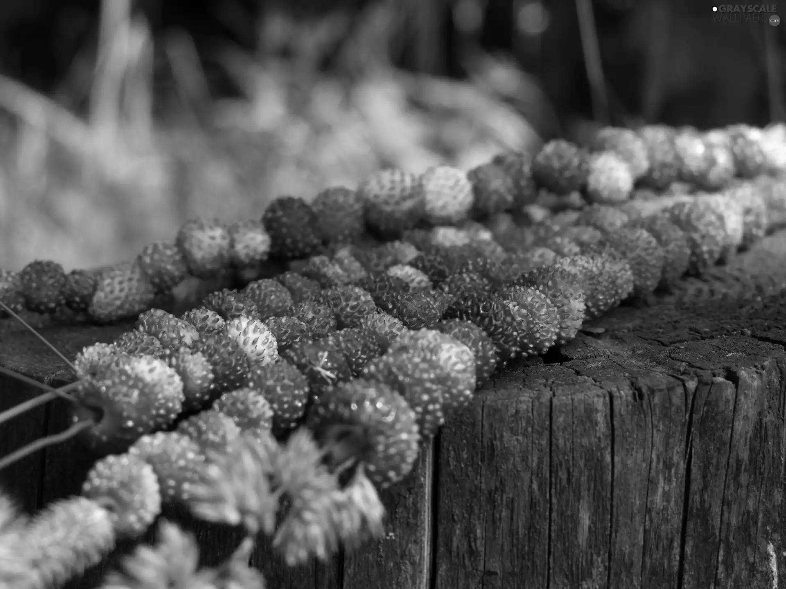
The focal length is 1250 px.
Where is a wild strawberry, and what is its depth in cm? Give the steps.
Pixel: (367, 430)
Endpoints: (317, 398), (414, 461)
Size in pixels = √((414 − 317)² + (461 − 398)²) = 116 px
Actual size ≈ 1.3 cm
Distance from the camera = focal length × actual size / size in pixels = 1250 × 1.3 / 116 = 14.0 cm
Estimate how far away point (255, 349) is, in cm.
15.8
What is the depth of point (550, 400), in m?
0.15
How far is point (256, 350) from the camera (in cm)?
15.8
